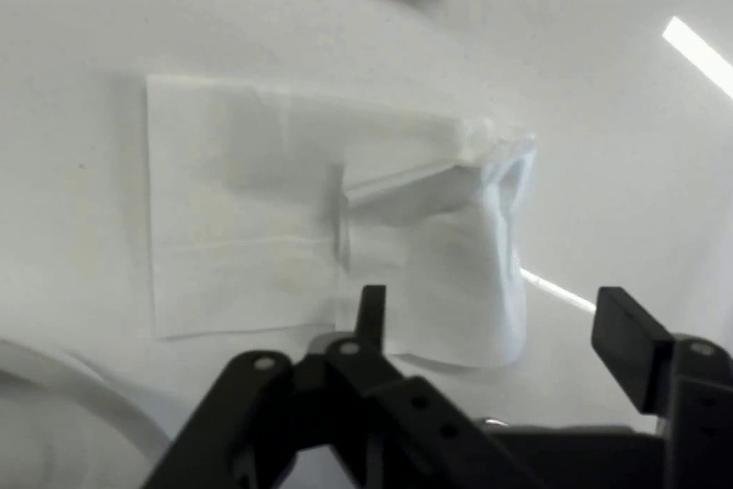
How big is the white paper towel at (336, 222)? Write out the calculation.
Actual size ≈ 12.4 cm
Edge pixels: (151, 205), (510, 238)
Apparent size = √((510 - 151)² + (238 - 205)²) = 361 px
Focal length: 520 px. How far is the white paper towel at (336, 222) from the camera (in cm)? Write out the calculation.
Depth = focal length · actual size / apparent size = 520 · 12.4 / 361 = 17.9 cm
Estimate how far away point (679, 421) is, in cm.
8.9
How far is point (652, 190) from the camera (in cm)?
21.6
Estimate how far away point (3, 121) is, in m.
0.14
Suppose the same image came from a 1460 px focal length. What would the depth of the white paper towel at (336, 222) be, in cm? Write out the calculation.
Depth = focal length · actual size / apparent size = 1460 · 12.4 / 361 = 50.1 cm
